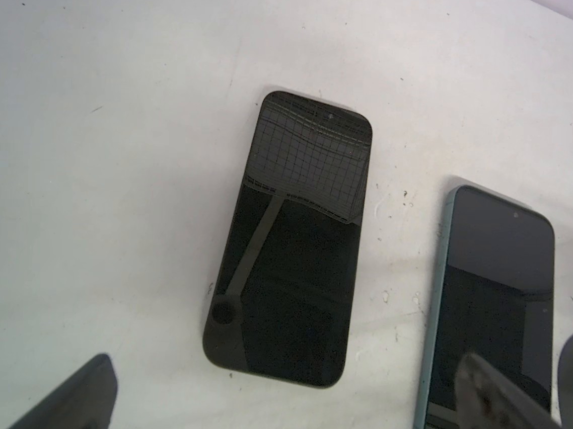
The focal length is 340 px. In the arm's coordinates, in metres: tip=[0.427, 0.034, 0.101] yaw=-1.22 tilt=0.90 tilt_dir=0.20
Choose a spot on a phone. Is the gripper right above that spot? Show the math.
Phone: at (279, 314)
Spot straight below the gripper: (255, 364)
Offset right in the picture ≈ 0.012 m
Offset up in the picture ≈ 0.021 m
Picture right, in the arm's axes = (cos(yaw), sin(yaw)) = (cos(-1.22), sin(-1.22)) = (0.344, -0.939)
Picture up, in the arm's axes = (-sin(yaw), cos(yaw)) = (0.939, 0.344)
Move = offset right * picture right + offset up * picture up = 0.012 * (0.344, -0.939) + 0.021 * (0.939, 0.344) = (0.024, -0.004) m
Goal = tip + move = (0.427, 0.034) + (0.024, -0.004) = (0.451, 0.030) m
Distance to move = sqrt(0.024^2 + (-0.004)^2) = 0.024 m
Lined up (within 0.02 m)? 0.024 >= 0.02, so no
